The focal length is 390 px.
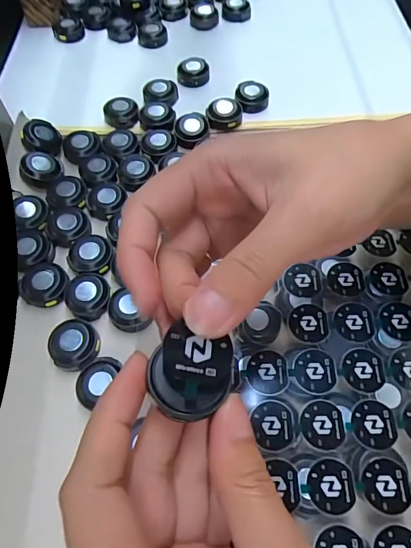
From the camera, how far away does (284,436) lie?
20.9cm

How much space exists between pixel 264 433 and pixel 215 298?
112 mm

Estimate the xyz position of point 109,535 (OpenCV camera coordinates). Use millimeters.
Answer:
(-25, 67, 101)

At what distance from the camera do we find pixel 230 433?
0.131m

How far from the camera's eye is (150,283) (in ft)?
0.462

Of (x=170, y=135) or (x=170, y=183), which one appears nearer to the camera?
(x=170, y=183)

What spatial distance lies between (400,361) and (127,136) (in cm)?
25.3

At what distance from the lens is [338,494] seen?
0.638 ft

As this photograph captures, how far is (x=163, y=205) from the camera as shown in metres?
0.154

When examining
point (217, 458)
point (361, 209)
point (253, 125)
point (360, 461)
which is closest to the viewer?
point (217, 458)

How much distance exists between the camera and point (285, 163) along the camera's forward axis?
0.495ft

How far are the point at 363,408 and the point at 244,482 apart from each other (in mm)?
119

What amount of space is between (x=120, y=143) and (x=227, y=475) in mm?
264

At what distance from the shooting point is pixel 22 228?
0.909 feet

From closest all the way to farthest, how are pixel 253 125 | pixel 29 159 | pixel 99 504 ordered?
pixel 99 504, pixel 29 159, pixel 253 125

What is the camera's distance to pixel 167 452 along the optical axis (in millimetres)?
134

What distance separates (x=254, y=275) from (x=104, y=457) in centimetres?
7.3

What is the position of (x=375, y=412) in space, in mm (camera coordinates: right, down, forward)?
(92, 75, 213)

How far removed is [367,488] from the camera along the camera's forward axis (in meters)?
0.196

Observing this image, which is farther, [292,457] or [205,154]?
[292,457]

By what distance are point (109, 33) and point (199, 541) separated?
430mm

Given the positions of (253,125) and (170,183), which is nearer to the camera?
(170,183)

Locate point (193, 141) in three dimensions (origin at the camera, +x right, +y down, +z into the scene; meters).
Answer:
(-0.010, -0.108, 0.319)
